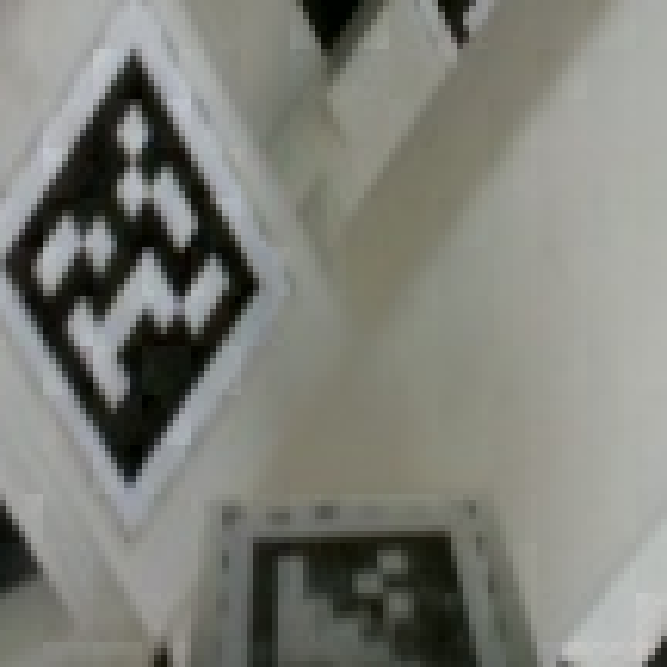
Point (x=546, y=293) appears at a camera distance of 11 cm.
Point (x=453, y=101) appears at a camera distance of 12 cm.
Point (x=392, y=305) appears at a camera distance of 11 cm.
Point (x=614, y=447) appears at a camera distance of 11 cm.
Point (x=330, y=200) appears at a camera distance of 14 cm.
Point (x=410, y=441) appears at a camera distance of 11 cm.
